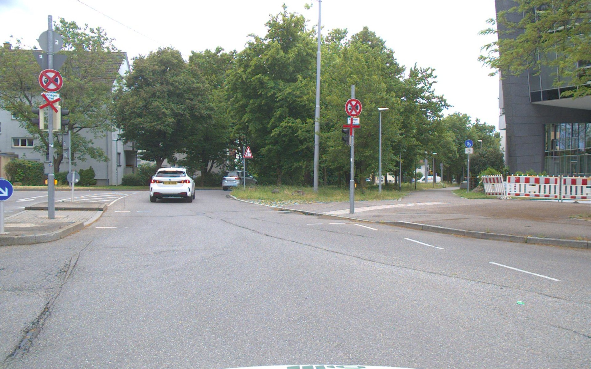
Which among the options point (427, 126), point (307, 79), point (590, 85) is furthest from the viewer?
point (427, 126)

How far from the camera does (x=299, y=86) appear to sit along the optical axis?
29413 mm

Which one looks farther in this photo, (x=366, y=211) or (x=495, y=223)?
(x=366, y=211)

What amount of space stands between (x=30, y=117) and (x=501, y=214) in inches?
2073

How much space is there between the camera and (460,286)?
6555mm

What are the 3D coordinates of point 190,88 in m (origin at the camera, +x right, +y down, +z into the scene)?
(-9.14, -7.43, 41.42)

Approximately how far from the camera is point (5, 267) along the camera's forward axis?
7.62m

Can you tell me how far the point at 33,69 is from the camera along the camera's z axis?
47400 mm

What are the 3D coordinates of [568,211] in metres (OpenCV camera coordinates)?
(8.48, 0.90, 15.73)

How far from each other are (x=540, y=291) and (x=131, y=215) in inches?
492

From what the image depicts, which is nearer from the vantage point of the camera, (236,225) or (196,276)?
(196,276)

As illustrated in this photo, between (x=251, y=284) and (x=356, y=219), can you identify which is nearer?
(x=251, y=284)

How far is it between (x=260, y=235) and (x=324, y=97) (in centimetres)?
1950

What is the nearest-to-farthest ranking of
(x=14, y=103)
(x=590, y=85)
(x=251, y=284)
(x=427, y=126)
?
(x=251, y=284) → (x=590, y=85) → (x=427, y=126) → (x=14, y=103)

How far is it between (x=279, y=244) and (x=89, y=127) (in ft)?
129

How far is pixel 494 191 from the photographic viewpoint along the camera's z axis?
88.7ft

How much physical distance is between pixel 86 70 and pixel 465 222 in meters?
42.8

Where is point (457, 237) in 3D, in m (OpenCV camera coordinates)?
(3.68, 1.25, 11.65)

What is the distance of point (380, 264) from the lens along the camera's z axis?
798cm

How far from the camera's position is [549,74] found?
1689cm

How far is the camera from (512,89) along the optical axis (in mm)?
33847

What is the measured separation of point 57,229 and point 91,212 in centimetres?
531

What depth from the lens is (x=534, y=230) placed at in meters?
11.8
